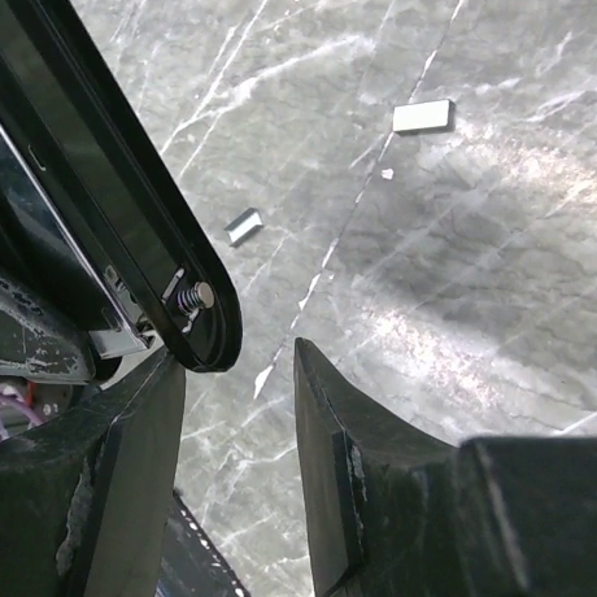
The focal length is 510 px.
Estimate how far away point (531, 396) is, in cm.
21.1
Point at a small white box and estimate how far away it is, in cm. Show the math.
Position in the image: (431, 114)
Edges: (394, 118), (452, 114)
Apparent span = sqrt((452 - 394)^2 + (118 - 114)^2) = 58 px
True span: about 2.8 cm
Depth = focal length * true span / apparent span = 510 * 2.8 / 58 = 24.6 cm
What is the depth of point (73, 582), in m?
0.068
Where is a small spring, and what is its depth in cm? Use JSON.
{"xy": [200, 296], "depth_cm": 12.6}
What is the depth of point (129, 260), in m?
0.115
